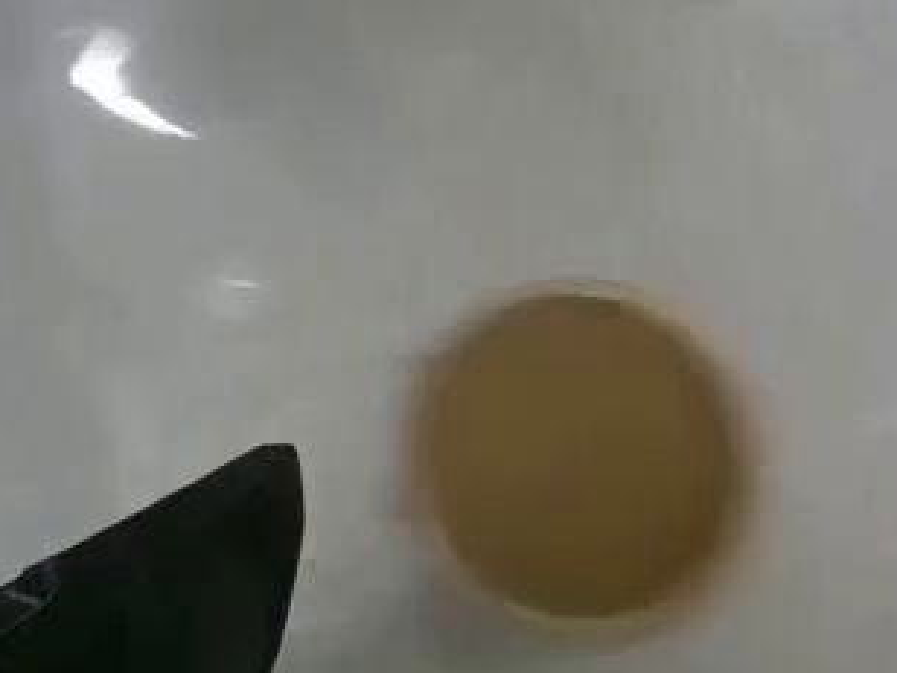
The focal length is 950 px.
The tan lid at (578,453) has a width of 2.2 inches.
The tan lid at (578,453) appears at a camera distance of 6.0 inches.
